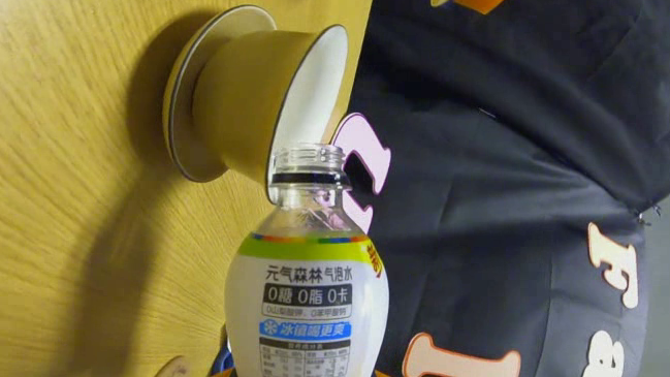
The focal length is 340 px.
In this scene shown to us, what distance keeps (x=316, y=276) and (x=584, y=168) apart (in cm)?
127.5

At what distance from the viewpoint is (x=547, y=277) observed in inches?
33.32

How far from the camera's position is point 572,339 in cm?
70.7

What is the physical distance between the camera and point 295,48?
10.6 centimetres

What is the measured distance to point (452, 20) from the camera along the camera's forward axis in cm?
70.6

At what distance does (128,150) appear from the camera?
0.11 m

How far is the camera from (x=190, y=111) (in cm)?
11.5

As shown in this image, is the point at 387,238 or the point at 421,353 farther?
the point at 387,238

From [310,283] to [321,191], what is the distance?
0.04 m

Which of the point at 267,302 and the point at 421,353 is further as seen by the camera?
the point at 421,353

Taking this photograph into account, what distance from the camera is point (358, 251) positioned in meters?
0.12

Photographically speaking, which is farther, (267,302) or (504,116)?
(504,116)

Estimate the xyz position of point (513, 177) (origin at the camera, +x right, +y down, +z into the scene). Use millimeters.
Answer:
(618, -63, 1028)

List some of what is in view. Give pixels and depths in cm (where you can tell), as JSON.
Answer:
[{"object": "water bottle", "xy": [306, 336]}, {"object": "teacup", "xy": [265, 103], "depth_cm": 10.4}]

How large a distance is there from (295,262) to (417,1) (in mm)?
843

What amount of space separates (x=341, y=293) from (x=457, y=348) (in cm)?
75.6

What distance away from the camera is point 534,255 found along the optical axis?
89.7 cm

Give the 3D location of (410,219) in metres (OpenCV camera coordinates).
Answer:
(0.220, 0.098, 0.938)
